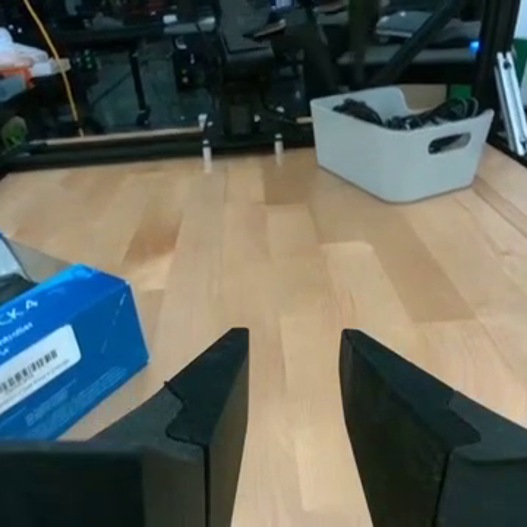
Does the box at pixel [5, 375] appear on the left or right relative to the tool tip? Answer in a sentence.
To bring the tool in line with the box at pixel [5, 375], nudge it left.
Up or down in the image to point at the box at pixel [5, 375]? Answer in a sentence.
Aiming the end effector at the box at pixel [5, 375] requires, in the camera image, a move down.
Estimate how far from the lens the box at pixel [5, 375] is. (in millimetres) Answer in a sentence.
The camera sees the box at pixel [5, 375] at a depth of 240 mm.
